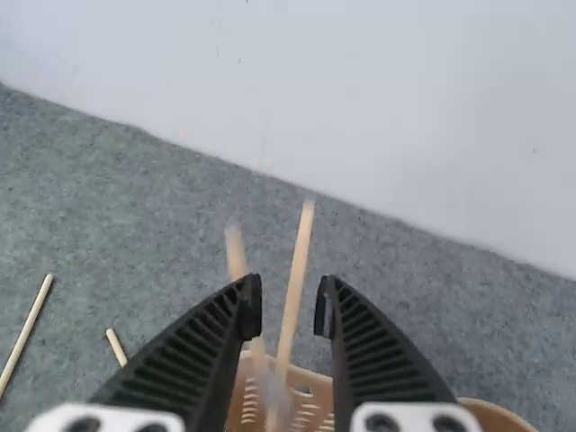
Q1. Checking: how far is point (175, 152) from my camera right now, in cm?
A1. 46.5 cm, roughly.

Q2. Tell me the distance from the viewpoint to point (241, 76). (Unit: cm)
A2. Somewhere near 38.0 cm.

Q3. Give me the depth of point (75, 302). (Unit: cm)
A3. Roughly 34.7 cm from the viewpoint.

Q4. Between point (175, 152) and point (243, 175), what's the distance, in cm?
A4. It comes to 8.4 cm.

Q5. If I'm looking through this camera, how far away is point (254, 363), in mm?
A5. The depth is 188 mm.

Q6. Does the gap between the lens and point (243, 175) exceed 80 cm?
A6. No.

